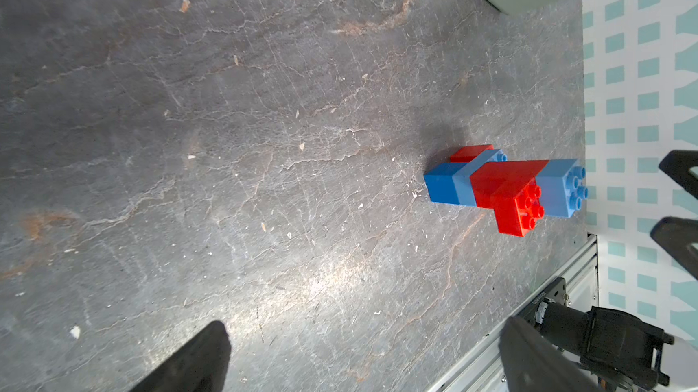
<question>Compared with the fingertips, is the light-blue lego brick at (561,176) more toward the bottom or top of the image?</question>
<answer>Top.</answer>
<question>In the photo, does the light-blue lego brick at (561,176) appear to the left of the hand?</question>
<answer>No.</answer>
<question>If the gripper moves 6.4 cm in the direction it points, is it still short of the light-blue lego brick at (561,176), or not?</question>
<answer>Yes.</answer>
